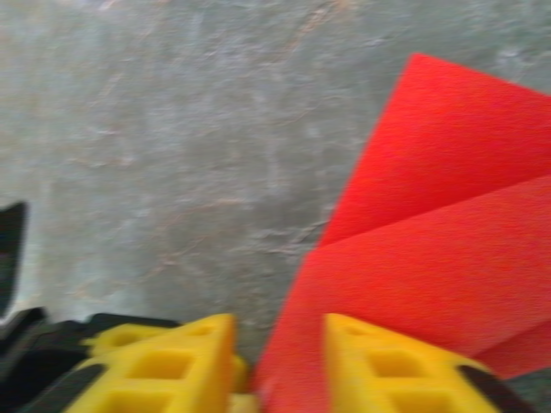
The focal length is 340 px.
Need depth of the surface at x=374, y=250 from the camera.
9.3 cm
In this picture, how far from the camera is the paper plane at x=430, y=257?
8.4 cm
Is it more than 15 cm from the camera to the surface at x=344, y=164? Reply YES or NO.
NO
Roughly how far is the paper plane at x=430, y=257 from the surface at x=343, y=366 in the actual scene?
3.6 cm
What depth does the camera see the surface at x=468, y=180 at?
8.3 cm
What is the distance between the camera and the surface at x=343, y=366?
6.8 cm
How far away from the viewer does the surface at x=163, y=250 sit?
18.0 cm
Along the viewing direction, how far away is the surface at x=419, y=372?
6.6 cm
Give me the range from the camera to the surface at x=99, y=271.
23.2 cm
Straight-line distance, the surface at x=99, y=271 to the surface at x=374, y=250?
20.7 cm
